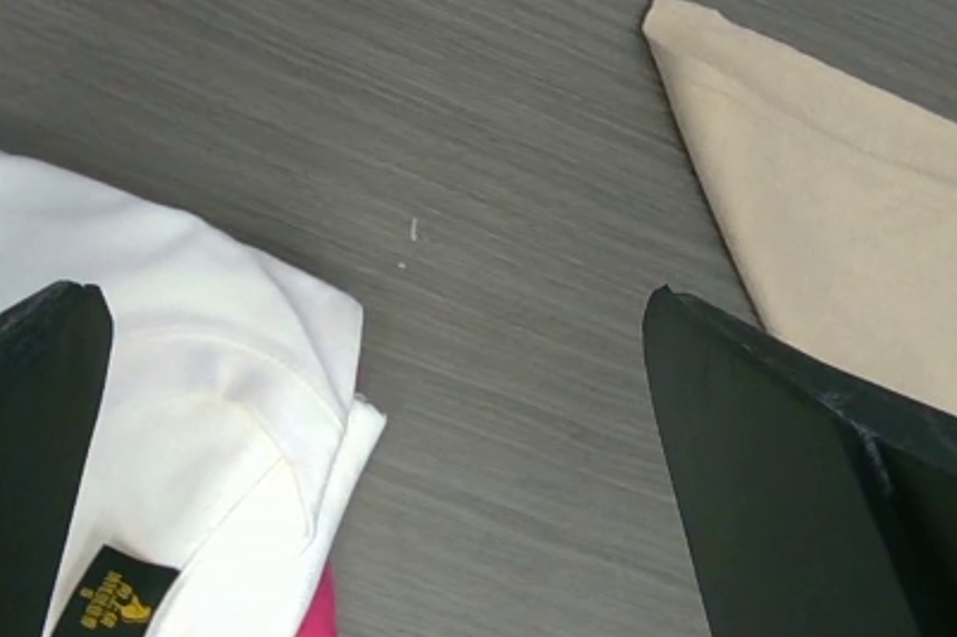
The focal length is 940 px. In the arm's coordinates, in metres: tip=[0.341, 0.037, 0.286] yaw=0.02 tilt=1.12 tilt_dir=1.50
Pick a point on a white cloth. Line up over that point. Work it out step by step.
White cloth: pixel (232, 442)
Going straight down, the gripper lands at: (272, 375)
Gap right in the picture ≈ -0.013 m
Gap up in the picture ≈ -0.025 m
Picture right, in the arm's axes = (cos(yaw), sin(yaw)) = (cos(0.02), sin(0.02)) = (1.000, 0.020)
Picture up, in the arm's axes = (-sin(yaw), cos(yaw)) = (-0.020, 1.000)
Move = gap right × picture right + gap up × picture up = -0.013 × (1.000, 0.020) + (-0.025) × (-0.020, 1.000) = (-0.012, -0.025) m
New position = tip + move = (0.341, 0.037) + (-0.012, -0.025) = (0.329, 0.012) m
Distance to move = √((-0.012)² + (-0.025)²) = 0.028 m
Lined up to begin with (within 0.02 m)? 0.028 ≥ 0.02, so no
